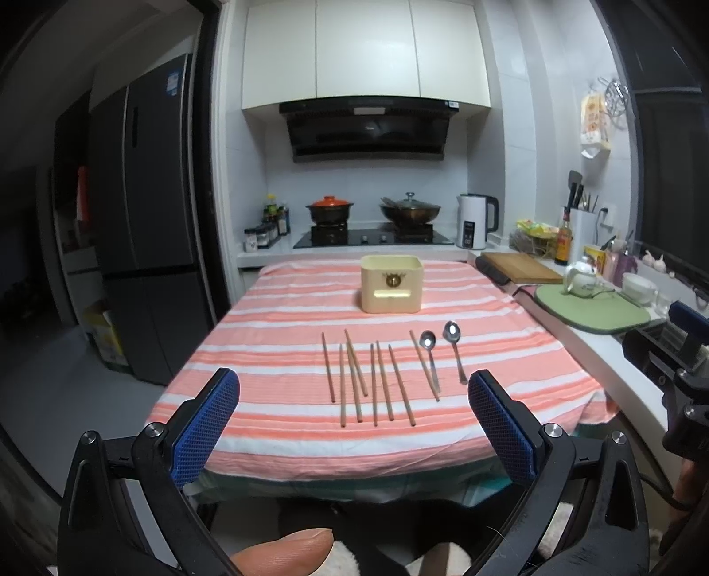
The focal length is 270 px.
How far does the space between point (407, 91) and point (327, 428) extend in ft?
4.533

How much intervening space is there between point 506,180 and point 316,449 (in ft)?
4.326

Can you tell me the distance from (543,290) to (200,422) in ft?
2.682

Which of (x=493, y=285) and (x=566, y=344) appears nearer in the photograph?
(x=566, y=344)

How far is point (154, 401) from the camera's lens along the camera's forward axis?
1.278m

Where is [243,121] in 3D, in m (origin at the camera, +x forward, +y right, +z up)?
(1.107, -0.550, 0.868)

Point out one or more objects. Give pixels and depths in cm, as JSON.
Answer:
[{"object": "pink-and-white striped cloth", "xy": [275, 319], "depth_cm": 71.1}]

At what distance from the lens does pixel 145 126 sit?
84.3cm

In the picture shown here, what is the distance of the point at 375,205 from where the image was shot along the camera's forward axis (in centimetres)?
162.9

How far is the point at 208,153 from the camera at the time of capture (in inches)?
35.68

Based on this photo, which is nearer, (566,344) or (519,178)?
(566,344)

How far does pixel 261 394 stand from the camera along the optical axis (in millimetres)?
444

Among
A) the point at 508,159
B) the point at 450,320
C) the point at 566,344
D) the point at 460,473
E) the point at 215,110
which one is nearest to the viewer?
the point at 460,473

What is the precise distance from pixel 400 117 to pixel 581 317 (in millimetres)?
1296

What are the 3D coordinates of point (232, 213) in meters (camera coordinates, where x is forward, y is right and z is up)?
(1.108, -0.535, 0.358)

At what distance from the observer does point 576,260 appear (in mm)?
863

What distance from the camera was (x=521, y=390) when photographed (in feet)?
1.323

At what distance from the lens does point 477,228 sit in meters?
1.081
